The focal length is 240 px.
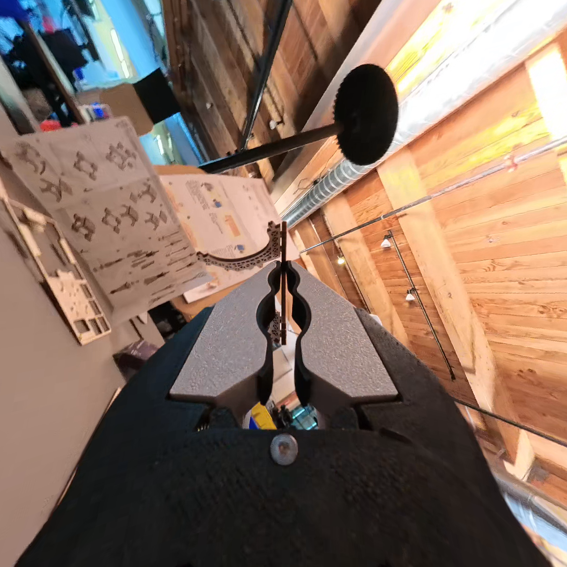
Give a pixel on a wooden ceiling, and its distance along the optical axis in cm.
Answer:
(460, 245), 258.7 cm

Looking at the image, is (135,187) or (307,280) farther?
(135,187)

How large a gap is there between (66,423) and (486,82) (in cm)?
211.2

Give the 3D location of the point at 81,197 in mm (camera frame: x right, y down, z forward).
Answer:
(-309, -132, 365)

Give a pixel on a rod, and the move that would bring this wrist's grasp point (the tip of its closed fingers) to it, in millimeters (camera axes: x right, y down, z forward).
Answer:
[365, 115], offset (378, -765, 950)

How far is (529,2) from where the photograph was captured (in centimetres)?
105.3

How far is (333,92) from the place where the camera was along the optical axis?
69.48 inches

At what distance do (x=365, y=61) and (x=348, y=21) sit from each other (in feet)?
3.138

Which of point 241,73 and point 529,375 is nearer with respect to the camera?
point 529,375

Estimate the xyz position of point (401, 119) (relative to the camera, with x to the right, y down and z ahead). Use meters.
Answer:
(0.850, -1.179, 1.713)

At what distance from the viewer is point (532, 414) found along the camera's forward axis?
280.9 cm

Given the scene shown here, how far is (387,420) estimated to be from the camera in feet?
0.191

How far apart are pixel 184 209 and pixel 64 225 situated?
21.7 cm

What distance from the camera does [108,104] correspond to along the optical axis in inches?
63.21

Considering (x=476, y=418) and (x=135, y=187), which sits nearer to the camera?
(x=135, y=187)

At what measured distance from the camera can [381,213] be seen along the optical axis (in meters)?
3.292

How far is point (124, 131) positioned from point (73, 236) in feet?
0.600

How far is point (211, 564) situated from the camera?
3.7 centimetres

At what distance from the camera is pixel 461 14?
4.615ft
